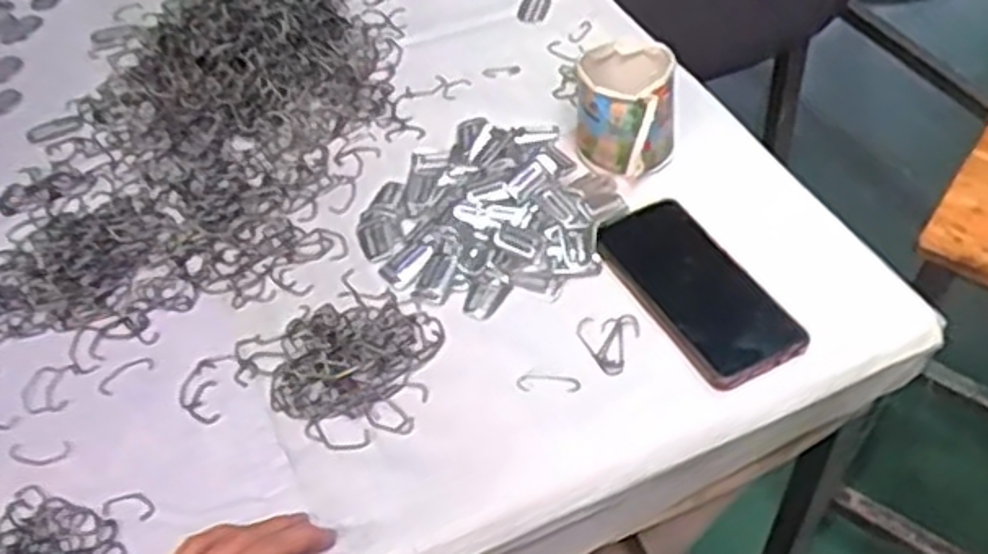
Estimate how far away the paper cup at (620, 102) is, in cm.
79.1
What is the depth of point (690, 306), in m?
0.698
